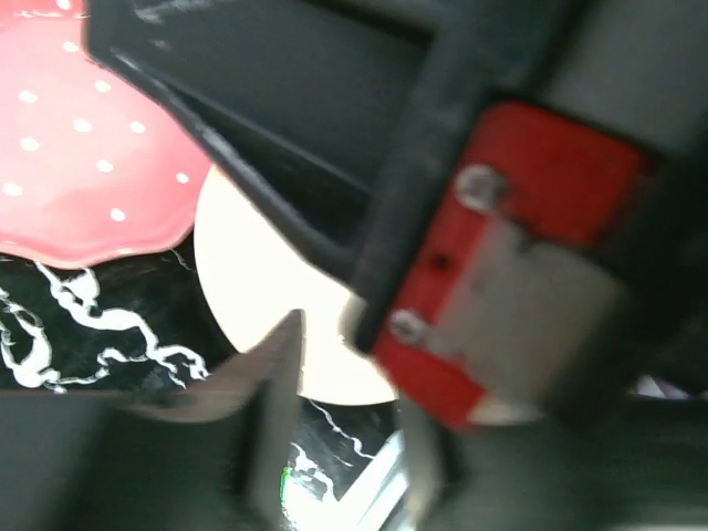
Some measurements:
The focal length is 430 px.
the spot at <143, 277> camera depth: 26.3cm
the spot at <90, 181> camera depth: 26.0cm
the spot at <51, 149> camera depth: 25.8cm
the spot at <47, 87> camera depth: 26.8cm
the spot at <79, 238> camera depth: 24.6cm
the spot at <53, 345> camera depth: 23.7cm
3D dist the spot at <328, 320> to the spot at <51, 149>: 19.9cm
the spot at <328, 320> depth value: 28.4cm
